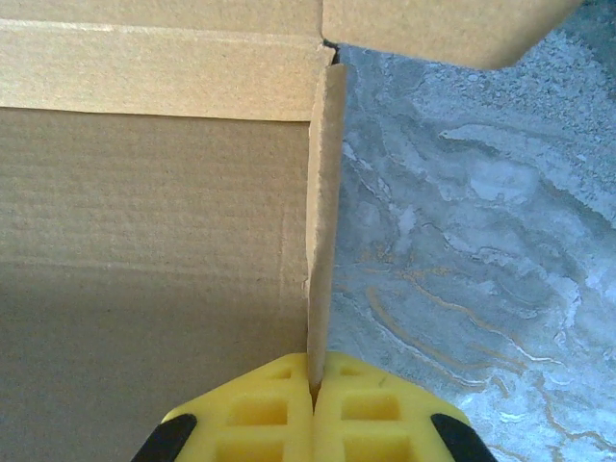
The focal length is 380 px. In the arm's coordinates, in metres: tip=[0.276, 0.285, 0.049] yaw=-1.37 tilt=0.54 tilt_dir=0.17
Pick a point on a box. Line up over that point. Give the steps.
Box: at (171, 129)
Going straight down, the gripper lands at: (311, 352)
Offset right in the image: about -0.042 m
Offset up in the image: about 0.070 m
Image right, in the arm's axes = (cos(yaw), sin(yaw)) = (cos(-1.37), sin(-1.37)) = (0.199, -0.980)
Image up, in the arm's axes = (-sin(yaw), cos(yaw)) = (0.980, 0.199)
Move = offset right * image right + offset up * image up = -0.042 * (0.199, -0.980) + 0.070 * (0.980, 0.199) = (0.060, 0.055) m
New position = tip + move = (0.276, 0.285) + (0.060, 0.055) = (0.336, 0.340) m
Distance to move = sqrt(0.060^2 + 0.055^2) = 0.081 m
Lined up before moving (within 0.02 m)? 0.081 >= 0.02, so no
